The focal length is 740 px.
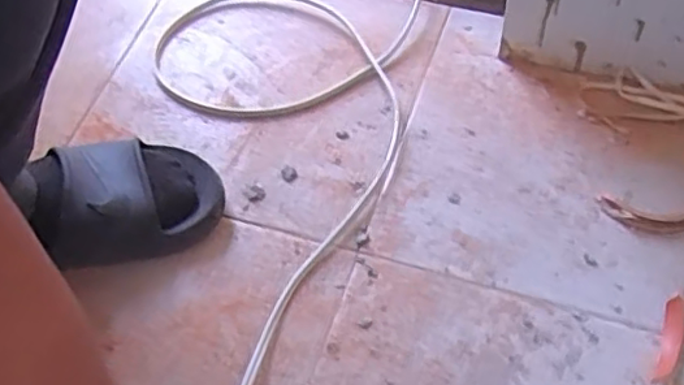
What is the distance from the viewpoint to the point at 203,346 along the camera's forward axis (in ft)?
1.91

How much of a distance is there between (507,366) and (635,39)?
32.0cm

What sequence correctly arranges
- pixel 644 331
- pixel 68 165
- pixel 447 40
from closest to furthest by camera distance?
pixel 644 331 < pixel 68 165 < pixel 447 40

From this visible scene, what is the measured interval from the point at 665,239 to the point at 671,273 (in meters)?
0.03

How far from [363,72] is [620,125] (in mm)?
247

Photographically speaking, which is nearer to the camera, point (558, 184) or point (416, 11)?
point (558, 184)

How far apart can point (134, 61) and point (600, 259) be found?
0.49m

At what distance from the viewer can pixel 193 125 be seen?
0.71 metres

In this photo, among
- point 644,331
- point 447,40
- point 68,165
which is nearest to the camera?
point 644,331

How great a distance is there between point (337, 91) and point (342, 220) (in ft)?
0.48

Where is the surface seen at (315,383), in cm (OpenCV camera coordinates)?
(-2.0, 14.6, 55.9)

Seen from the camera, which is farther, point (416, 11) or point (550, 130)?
point (416, 11)

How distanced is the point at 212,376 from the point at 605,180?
1.218ft

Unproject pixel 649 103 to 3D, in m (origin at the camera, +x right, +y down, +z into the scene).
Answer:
(0.286, -0.083, 0.678)

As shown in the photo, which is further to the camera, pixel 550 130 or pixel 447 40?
pixel 447 40

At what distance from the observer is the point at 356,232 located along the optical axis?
62.9 centimetres

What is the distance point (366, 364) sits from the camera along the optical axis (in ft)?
1.85

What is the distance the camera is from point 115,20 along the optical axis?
0.81 metres

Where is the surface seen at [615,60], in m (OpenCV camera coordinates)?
(0.256, -0.123, 0.685)

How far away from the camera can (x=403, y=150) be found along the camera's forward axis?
0.68 metres

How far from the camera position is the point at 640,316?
1.848 ft

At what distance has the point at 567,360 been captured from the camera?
55.5cm

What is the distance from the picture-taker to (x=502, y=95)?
0.70 m
